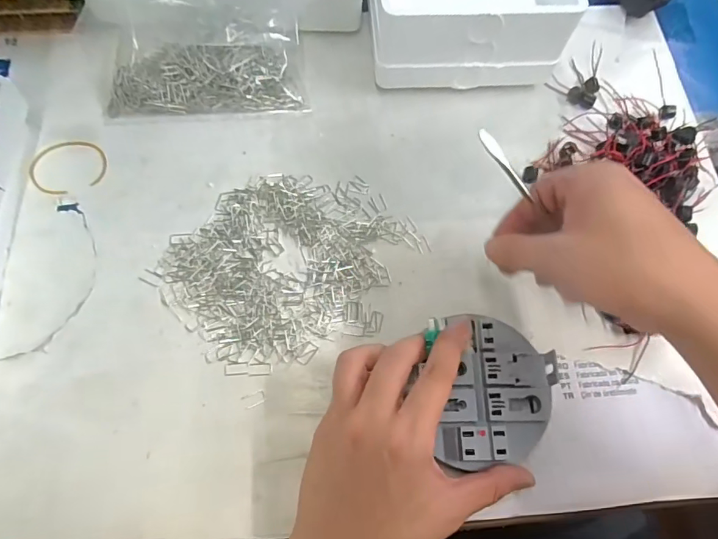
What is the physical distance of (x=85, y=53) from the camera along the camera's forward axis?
43.7 cm

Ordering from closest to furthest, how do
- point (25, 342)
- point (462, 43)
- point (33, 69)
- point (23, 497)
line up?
point (23, 497)
point (25, 342)
point (462, 43)
point (33, 69)

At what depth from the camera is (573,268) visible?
0.816ft

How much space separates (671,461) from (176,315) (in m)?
0.355

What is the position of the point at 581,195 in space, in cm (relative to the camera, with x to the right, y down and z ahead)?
(12.0, -4.0, 25.5)

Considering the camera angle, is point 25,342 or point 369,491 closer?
point 369,491

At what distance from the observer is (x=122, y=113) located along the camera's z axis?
0.406m

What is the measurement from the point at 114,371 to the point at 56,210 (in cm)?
14.2

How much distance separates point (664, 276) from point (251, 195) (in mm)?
287

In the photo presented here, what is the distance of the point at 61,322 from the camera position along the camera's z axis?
33.3 centimetres

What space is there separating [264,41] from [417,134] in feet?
0.502

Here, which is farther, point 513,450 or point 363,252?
point 363,252

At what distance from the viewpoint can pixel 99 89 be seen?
0.417 m

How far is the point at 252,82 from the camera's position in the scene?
1.349 ft

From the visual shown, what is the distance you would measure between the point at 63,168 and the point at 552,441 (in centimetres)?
42.1

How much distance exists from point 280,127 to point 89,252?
0.181 metres

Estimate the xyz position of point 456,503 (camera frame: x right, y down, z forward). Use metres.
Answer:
(0.057, 0.136, 0.264)

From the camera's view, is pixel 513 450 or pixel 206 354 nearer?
pixel 513 450

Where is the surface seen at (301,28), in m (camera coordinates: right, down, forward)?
(-0.051, -0.212, 0.433)

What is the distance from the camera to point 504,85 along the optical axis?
1.422 feet

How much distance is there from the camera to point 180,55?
403 mm

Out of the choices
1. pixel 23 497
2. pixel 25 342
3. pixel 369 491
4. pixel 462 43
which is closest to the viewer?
pixel 369 491

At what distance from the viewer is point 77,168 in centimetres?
38.3
